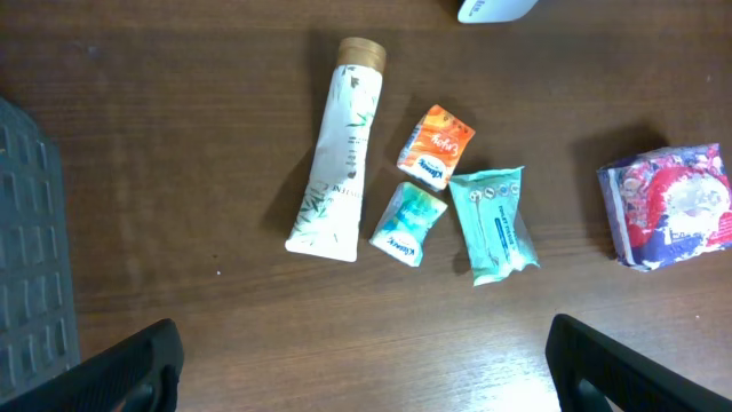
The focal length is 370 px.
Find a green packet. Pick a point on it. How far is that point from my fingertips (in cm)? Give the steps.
Where the fingertips would meet: at (363, 338), depth ≈ 9.5 cm
Green packet: at (486, 190), depth ≈ 38.5 cm
Forward = object depth - fingertip depth = 38.5 - 9.5 = 29.0 cm
Right of the fingertips ≈ 12.5 cm
Down from the fingertips ≈ -5.1 cm
Straight-line distance = √(forward² + right² + down²) = √(29.0² + 12.5² + (-5.1)²) = 32.0 cm
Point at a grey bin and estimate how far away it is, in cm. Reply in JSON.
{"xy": [39, 338], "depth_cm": 26.3}
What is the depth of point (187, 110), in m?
0.359
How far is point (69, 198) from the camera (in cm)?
33.3
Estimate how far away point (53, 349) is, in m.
0.282
